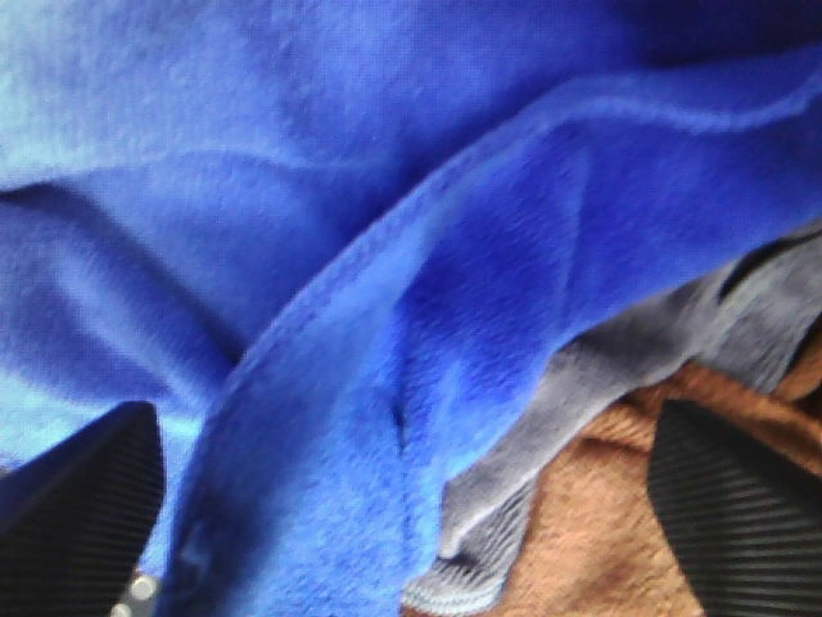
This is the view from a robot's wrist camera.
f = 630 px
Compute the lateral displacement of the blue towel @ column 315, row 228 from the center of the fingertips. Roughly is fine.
2 cm left, approximately.
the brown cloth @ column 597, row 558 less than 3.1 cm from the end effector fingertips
Nope.
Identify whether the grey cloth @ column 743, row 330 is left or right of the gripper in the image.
Right for the grey cloth @ column 743, row 330.
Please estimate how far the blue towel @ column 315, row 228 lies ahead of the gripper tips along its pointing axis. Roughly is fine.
Something like 2 cm.
